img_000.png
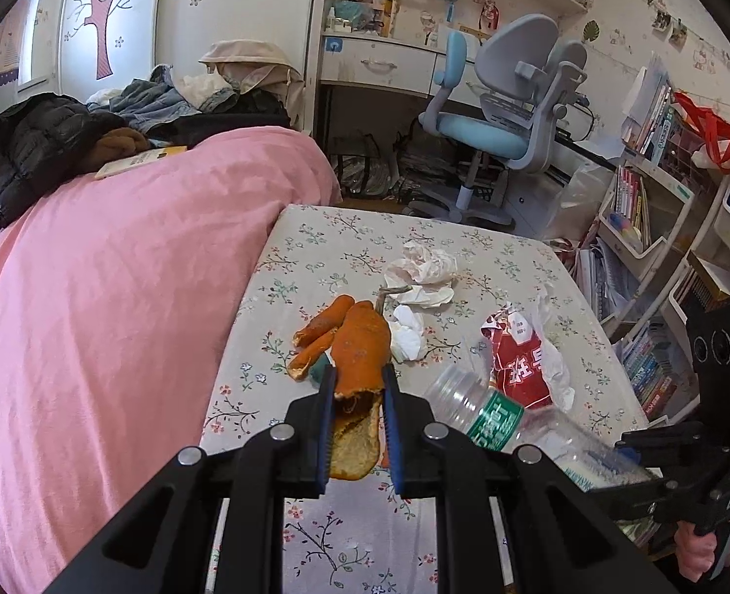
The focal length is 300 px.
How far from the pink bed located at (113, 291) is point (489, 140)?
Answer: Straight line: 89.1 cm.
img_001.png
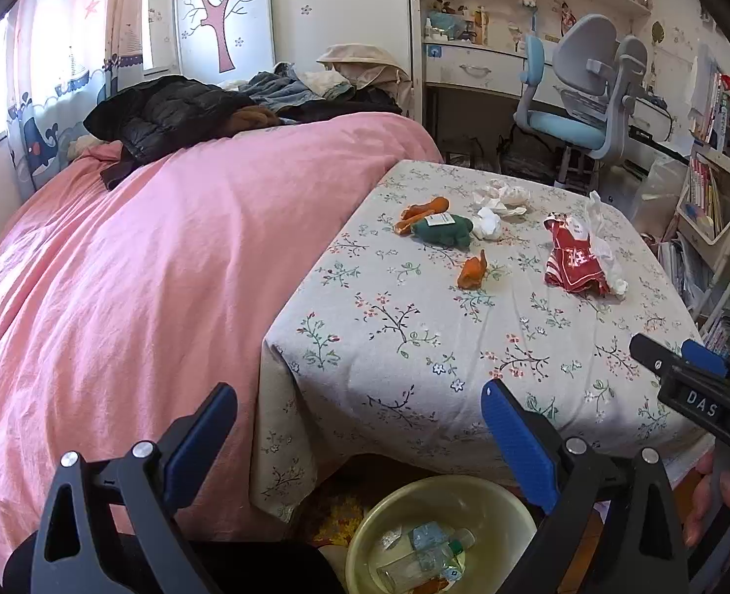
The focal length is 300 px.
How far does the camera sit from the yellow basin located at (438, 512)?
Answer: About 36.9 cm.
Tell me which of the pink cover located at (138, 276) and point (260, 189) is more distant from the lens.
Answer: Looks like point (260, 189).
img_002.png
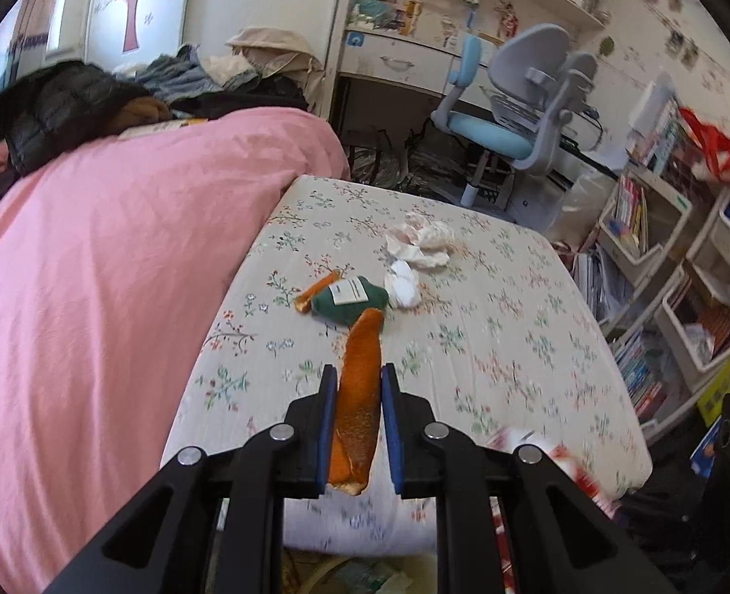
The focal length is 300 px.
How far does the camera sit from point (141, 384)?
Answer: Roughly 17.1 cm from the viewpoint.
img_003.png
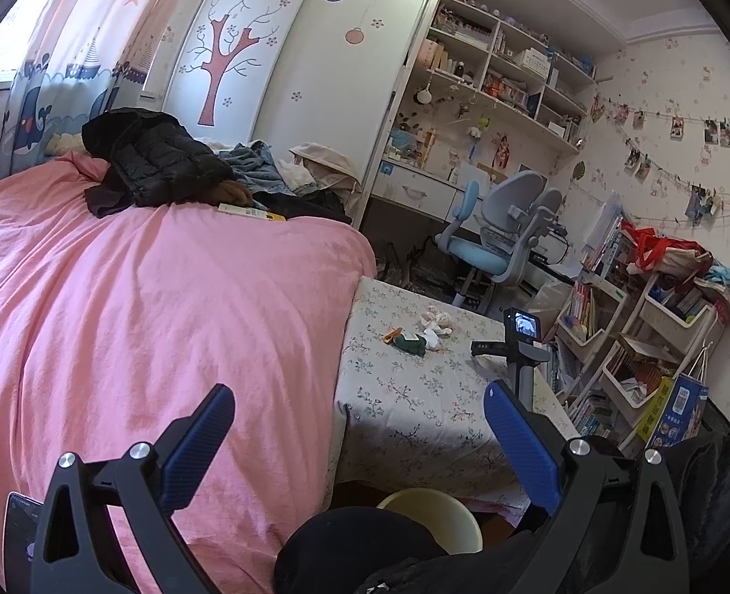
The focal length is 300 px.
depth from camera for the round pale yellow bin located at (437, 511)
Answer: Its depth is about 47.0 cm.
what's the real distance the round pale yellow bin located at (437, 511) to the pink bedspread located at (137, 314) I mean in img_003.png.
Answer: Approximately 61.1 cm.
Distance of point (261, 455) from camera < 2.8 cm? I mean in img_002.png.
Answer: nope
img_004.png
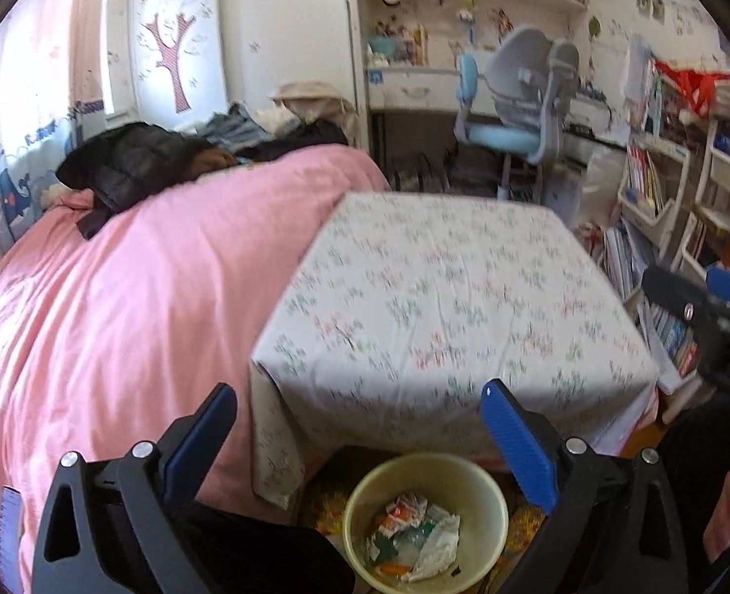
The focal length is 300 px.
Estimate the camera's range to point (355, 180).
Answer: Approximately 76.0 cm.
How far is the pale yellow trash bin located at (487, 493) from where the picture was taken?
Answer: Depth: 32.3 cm.
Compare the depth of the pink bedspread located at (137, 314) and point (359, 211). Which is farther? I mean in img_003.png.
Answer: Point (359, 211) is further away.
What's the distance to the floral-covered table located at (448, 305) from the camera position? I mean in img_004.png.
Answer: 36.2 cm, roughly.
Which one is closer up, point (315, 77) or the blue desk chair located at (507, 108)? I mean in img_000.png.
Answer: The blue desk chair located at (507, 108) is in front.
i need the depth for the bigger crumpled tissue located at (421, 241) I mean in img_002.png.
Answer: That's 35.8 cm.
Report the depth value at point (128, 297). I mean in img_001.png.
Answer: I'd estimate 19.6 cm.
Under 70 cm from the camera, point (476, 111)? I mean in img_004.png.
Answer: nope
